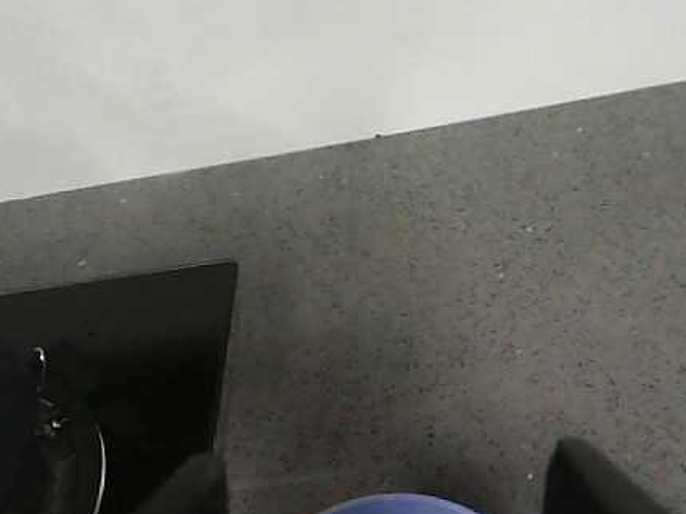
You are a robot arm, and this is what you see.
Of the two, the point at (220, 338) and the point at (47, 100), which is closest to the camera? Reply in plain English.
Going with the point at (220, 338).
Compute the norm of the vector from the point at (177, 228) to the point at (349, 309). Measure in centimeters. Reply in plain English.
Around 16.2 centimeters.
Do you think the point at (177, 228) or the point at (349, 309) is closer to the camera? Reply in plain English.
The point at (349, 309), by the look of it.
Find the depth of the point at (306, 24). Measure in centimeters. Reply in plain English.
Depth: 54.2 centimeters.
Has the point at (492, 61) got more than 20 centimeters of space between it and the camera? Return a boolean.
true
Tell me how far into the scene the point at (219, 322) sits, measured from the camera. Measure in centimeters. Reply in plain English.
The depth is 52.0 centimeters.
